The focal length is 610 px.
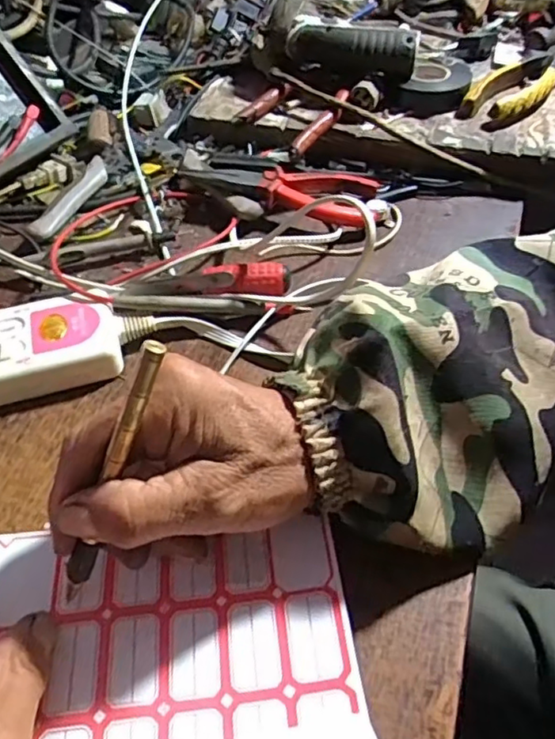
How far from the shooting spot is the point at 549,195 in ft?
1.519

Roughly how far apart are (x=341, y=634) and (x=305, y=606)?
0.018 m

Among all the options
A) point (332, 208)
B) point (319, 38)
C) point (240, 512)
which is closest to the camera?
point (240, 512)

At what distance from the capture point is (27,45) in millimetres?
564

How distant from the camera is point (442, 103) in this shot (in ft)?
1.612

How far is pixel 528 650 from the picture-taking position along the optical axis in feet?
1.701

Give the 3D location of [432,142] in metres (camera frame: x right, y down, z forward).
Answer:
(0.124, -0.181, 0.474)

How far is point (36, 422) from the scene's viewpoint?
340 millimetres

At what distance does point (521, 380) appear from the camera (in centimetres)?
29.3

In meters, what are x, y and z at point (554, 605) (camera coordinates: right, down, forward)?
(0.244, 0.206, 0.558)

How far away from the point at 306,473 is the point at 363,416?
3.3 cm

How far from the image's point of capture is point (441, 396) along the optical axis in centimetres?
27.8

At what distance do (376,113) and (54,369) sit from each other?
0.339m

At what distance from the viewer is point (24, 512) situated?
0.306 m

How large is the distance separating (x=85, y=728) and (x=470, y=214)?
16.08 inches

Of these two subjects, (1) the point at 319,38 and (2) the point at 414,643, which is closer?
(2) the point at 414,643

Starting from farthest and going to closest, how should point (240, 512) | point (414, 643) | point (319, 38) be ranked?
point (319, 38)
point (414, 643)
point (240, 512)

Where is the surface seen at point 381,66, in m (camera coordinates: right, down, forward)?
(0.088, -0.257, 0.499)

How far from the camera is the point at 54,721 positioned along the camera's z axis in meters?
0.240

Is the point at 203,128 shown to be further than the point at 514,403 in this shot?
Yes

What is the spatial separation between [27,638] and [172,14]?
634 millimetres

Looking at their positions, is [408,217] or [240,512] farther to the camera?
[408,217]

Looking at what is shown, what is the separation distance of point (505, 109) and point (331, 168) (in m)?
0.144
